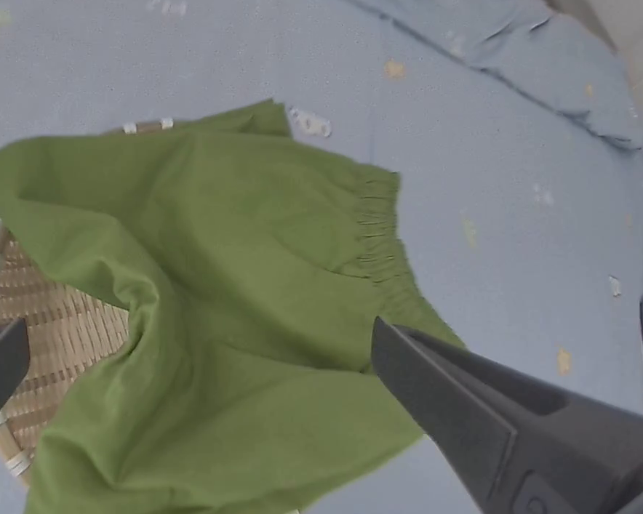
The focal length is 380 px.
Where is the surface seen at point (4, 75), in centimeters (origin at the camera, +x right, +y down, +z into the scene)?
(-30.1, -16.3, 24.7)

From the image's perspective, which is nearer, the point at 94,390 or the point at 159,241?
the point at 94,390

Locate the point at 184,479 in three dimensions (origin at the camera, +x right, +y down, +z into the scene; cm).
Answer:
(-5.7, 11.1, 17.0)

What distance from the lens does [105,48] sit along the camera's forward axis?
0.307 meters

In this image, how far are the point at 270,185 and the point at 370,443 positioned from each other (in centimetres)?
16.3

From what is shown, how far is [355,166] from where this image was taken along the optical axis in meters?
0.253

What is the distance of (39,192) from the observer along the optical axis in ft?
0.537

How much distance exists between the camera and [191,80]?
347 millimetres

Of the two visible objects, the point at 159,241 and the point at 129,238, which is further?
the point at 159,241

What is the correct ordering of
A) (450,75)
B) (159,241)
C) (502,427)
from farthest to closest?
(450,75)
(159,241)
(502,427)

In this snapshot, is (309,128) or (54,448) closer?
(54,448)

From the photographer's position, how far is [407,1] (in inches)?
21.40

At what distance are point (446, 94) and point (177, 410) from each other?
544 millimetres

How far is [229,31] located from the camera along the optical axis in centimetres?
38.8

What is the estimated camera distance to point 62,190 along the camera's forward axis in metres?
0.174

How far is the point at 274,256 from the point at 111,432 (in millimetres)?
133

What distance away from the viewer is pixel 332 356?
233 millimetres

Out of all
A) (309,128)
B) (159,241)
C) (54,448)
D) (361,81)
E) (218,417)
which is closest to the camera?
(54,448)

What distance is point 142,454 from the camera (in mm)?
165

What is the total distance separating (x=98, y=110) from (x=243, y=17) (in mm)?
236

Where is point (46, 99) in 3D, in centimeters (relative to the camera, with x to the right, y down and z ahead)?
(-25.3, -13.8, 26.6)

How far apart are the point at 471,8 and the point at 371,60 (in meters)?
0.290

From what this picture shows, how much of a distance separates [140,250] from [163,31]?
315mm
